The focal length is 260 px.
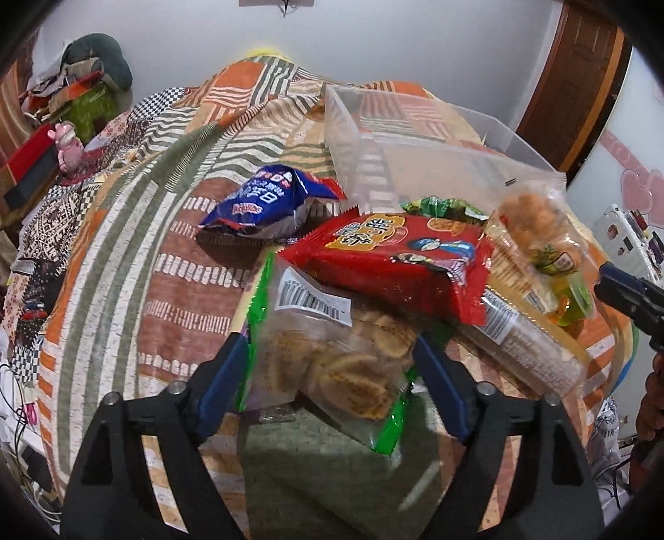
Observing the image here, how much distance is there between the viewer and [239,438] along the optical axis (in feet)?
0.358

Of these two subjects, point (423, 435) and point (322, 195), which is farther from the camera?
point (322, 195)

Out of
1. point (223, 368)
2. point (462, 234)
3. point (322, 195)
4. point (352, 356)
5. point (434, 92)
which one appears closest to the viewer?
point (223, 368)

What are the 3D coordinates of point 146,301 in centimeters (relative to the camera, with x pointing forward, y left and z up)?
(14.5, 13.3, -2.4)

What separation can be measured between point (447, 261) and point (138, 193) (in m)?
0.269

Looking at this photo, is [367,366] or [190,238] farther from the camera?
[190,238]

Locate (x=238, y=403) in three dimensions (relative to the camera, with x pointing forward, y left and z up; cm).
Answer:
(10.2, 4.4, -6.3)

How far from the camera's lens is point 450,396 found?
0.070 meters

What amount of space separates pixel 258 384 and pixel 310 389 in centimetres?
2.3

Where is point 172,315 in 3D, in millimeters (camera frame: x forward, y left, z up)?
(145, 108, -31)

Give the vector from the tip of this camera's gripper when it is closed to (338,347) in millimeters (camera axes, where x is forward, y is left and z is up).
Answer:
(-27, -3, 2)

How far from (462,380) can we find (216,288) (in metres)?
0.163

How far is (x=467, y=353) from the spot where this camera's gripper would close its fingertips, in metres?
0.082

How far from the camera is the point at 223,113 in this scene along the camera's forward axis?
0.467 metres

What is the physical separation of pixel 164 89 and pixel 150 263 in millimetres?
1626

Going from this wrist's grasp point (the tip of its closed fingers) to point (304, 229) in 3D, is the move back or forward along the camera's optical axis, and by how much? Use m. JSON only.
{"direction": "forward", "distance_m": 0.064}

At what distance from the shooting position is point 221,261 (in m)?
0.184

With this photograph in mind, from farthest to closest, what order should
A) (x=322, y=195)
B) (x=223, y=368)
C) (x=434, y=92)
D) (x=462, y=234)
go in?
1. (x=434, y=92)
2. (x=322, y=195)
3. (x=462, y=234)
4. (x=223, y=368)

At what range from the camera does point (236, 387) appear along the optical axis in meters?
0.086

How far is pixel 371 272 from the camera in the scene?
11.9cm

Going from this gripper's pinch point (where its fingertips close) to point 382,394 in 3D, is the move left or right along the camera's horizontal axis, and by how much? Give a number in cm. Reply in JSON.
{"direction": "right", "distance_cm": 2.2}

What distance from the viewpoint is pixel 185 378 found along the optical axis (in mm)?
127

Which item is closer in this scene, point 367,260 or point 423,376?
point 423,376

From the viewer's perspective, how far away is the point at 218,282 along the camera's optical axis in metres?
0.173

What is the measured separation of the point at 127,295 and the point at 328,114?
0.272 meters

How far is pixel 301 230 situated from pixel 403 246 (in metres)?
0.091

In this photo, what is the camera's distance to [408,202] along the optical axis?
192mm
